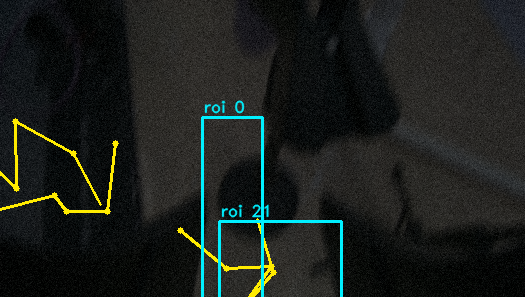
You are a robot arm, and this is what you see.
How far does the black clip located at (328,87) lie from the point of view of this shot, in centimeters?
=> Estimated at 8.2cm.
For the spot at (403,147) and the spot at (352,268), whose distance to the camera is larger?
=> The spot at (403,147), by depth.
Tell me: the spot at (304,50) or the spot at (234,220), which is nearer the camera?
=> Going with the spot at (304,50).
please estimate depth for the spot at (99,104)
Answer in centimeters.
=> Around 39.6cm.
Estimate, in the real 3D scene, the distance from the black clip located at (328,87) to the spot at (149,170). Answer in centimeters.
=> Looks like 34.6cm.
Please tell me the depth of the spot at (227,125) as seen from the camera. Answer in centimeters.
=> Estimated at 40.7cm.
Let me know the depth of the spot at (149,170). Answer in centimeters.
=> 37.3cm or so.
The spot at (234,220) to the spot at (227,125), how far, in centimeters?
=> Roughly 14.3cm.
